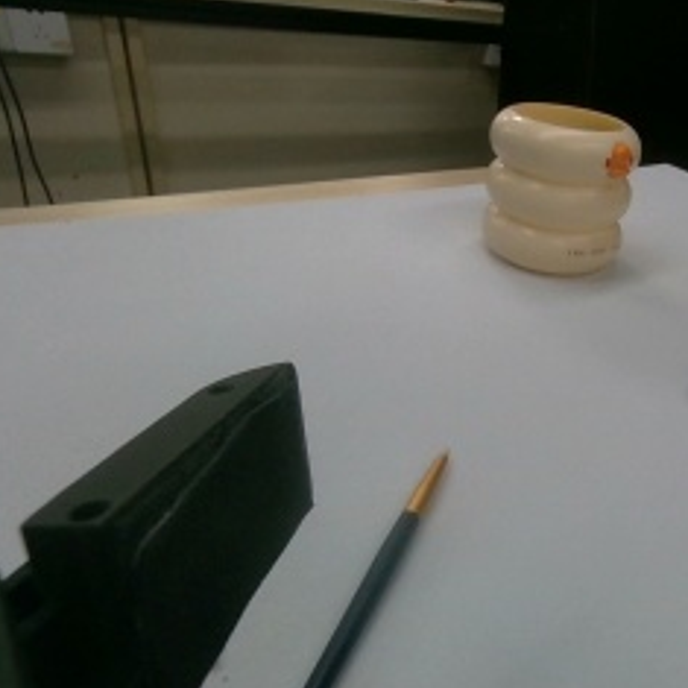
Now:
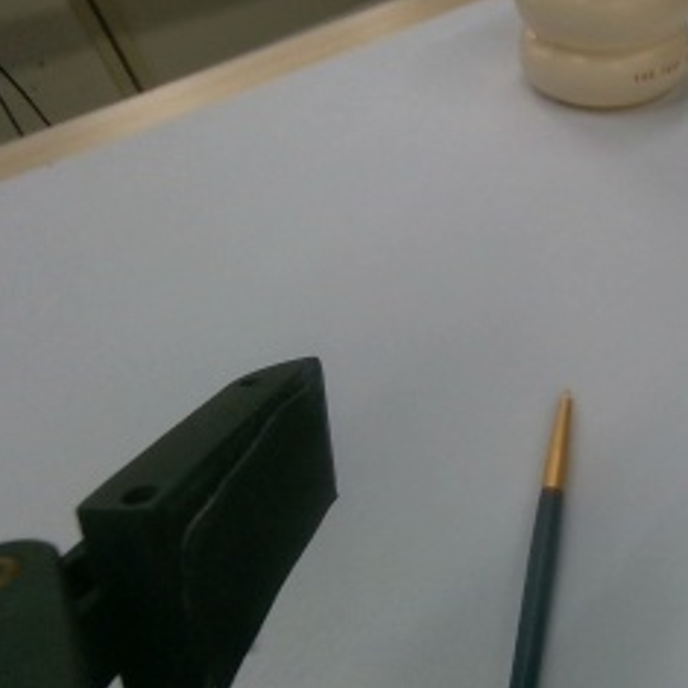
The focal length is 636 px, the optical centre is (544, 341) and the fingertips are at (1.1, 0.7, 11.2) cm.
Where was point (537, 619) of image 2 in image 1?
[361, 612]
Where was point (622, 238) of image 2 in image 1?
[528, 360]
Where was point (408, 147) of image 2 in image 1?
[372, 268]
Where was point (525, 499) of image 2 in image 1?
[386, 515]
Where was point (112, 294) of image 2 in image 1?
[80, 316]
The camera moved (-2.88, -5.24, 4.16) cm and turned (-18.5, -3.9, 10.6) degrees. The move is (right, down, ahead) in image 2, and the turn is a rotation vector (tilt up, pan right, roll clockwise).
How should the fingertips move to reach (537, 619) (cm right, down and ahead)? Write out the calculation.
Same point in image 1: (361, 612)
Lens distortion: small
Without the rotation = (361, 612) rotated by (18.5, 3.9, -10.6) degrees = (450, 413)
Shift in y = 413 - 619 = -206 px
Pixels from centre = 413 - 341 = 72 px
Depth = (focal length × move down - pixels from centre × move ahead) / shift = (636 × (-5.24) - 72 × 4.16) / (-206) = (-3332.64 - 299.52) / (-206) = -3632.16 / (-206) = 17.6 cm
Right of the camera = (x - centre x) × depth / focal length = (537 - 544) × 17.6 / 636 = -0.2 cm
Down from the camera = (y - centre y) × depth / focal length = (619 - 341) × 17.6 / 636 = 7.7 cm
From the fingertips = (right, down, depth) - fingertips = (-0.2, 7.7, 17.6) - (1.1, 0.7, 11.2) = (-1.3, 7.0, 6.4) cm
Between the fingers? no
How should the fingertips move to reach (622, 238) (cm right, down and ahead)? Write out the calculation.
Same point in image 1: (528, 360)
Lens distortion: small
Without the rotation = (528, 360) rotated by (18.5, 3.9, -10.6) degrees = (556, 149)
Shift in y = 149 - 238 = -89 px
Pixels from centre = 149 - 341 = -192 px
Depth = (focal length × move down - pixels from centre × move ahead) / shift = (636 × (-5.24) - (-192) × 4.16) / (-89) = (-3332.64 - (-798.72)) / (-89) = -2533.92 / (-89) = 28.5 cm
Right of the camera = (x - centre x) × depth / focal length = (622 - 544) × 28.5 / 636 = 3.5 cm
Down from the camera = (y - centre y) × depth / focal length = (238 - 341) × 28.5 / 636 = -4.6 cm
From the fingertips = (right, down, depth) - fingertips = (3.5, -4.6, 28.5) - (1.1, 0.7, 11.2) = (2.4, -5.3, 17.3) cm
Between the fingers? no
